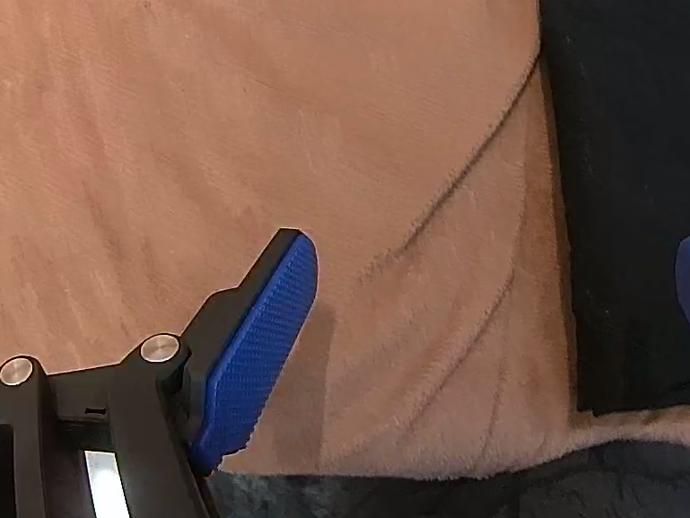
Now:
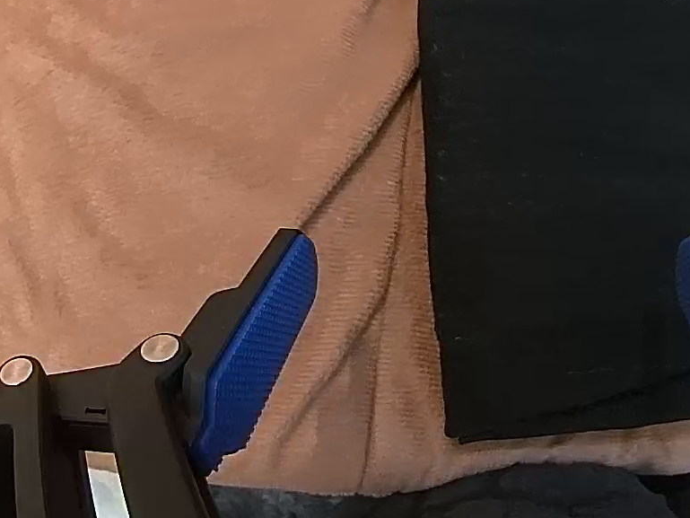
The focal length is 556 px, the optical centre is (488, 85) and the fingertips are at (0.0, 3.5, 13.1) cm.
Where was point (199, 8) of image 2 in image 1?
out of view
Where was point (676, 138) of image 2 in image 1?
out of view
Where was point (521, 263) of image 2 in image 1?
[644, 246]
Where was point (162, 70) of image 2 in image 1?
[281, 22]
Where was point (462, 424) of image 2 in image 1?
[594, 397]
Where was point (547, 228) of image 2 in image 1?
[661, 216]
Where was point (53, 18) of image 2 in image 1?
out of view
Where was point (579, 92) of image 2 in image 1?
[678, 98]
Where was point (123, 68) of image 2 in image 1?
[235, 14]
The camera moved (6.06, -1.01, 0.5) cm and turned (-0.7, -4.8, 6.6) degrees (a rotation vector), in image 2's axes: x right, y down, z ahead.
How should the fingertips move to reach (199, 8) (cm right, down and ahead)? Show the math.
Match in image 1: out of view, so can't triangulate
Depth ≈ 19.0 cm
Right of the camera ≈ -11.0 cm
Down from the camera ≈ -2.9 cm
From the fingertips = (right, down, depth) - fingertips = (-11.0, -2.9, 19.0) - (0.0, 3.5, 13.1) = (-11.0, -6.4, 5.9) cm
Would closing now pinch that exact spot? no
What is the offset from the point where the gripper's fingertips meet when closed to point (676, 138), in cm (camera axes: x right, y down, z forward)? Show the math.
Match in image 1: out of view, so can't triangulate
Depth ≈ 19.7 cm
Right of the camera ≈ 6.9 cm
Down from the camera ≈ 2.0 cm
From the fingertips = (right, down, depth) - fingertips = (6.9, 2.0, 19.7) - (0.0, 3.5, 13.1) = (6.9, -1.5, 6.6) cm
Would closing now pinch that exact spot? no
